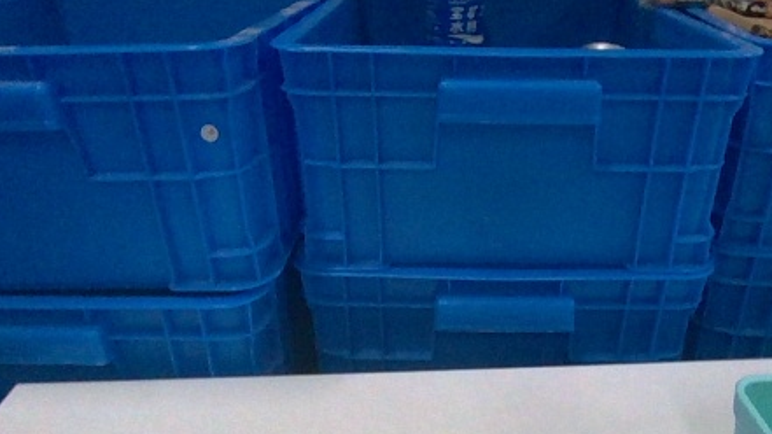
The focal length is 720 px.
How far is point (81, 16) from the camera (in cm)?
77.0
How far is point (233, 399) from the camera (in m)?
0.483
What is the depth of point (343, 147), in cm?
48.2
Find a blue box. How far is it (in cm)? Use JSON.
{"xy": [391, 321], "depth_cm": 55.1}
